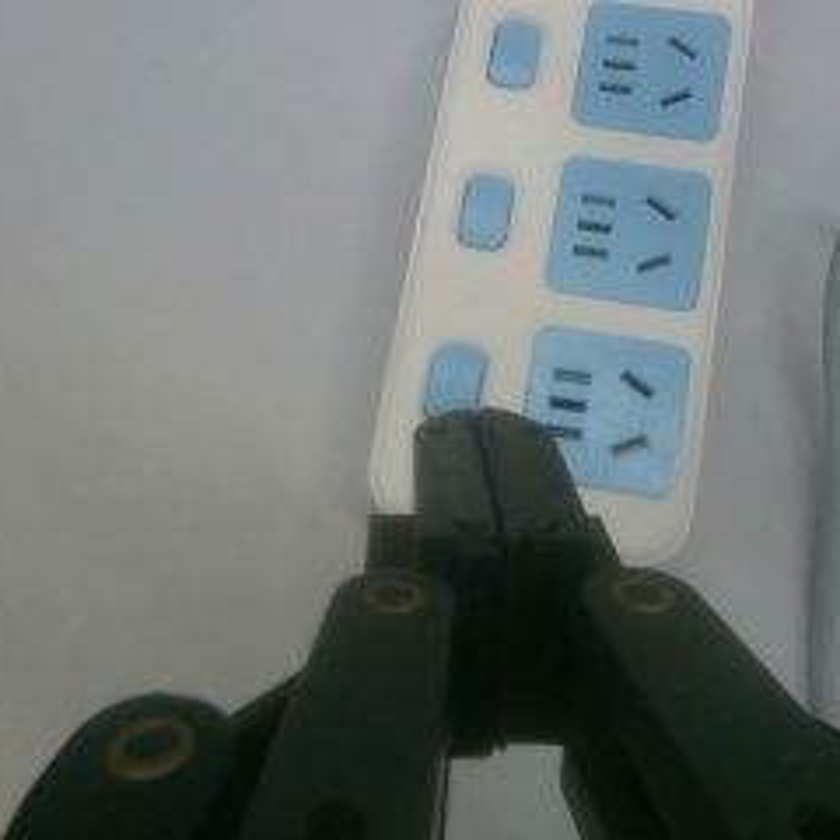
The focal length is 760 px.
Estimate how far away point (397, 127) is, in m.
0.21
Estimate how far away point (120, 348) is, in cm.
20.6
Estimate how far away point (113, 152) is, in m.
0.22
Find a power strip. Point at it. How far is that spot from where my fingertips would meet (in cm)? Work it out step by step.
Where the fingertips would meet: at (468, 464), depth ≈ 11.2 cm
Power strip: at (579, 264), depth ≈ 17.3 cm
Forward = object depth − fingertip depth = 17.3 − 11.2 = 6.1 cm
Right of the fingertips ≈ 3.0 cm
Down from the fingertips ≈ -4.2 cm
Distance = √(forward² + right² + down²) = √(6.1² + 3.0² + (-4.2)²) = 8.0 cm
